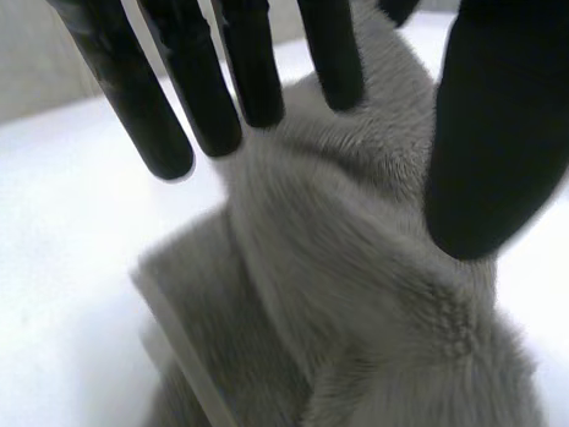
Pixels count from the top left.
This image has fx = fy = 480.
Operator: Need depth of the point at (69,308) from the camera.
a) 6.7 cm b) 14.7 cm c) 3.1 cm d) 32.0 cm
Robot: d)
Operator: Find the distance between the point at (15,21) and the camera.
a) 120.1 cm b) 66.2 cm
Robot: b)
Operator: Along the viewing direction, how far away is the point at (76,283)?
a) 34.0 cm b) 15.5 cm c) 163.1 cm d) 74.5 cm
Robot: a)
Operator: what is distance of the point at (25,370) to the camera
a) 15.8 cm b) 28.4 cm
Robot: b)
